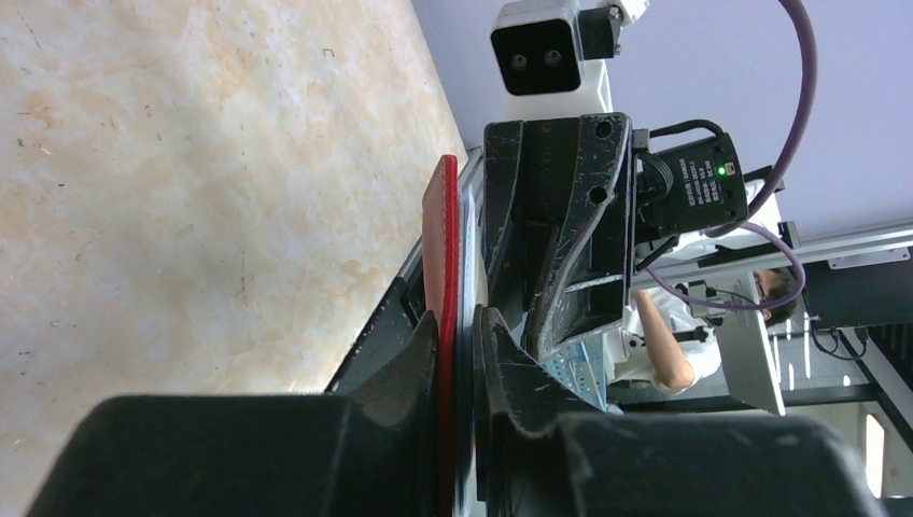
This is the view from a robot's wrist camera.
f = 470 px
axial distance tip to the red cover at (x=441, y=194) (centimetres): 1.4
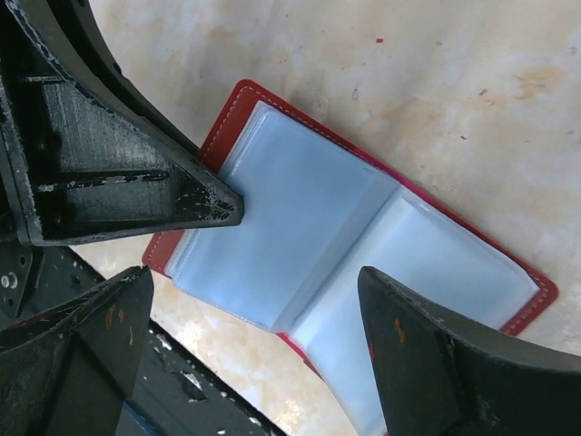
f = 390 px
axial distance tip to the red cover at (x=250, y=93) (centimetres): 6.9
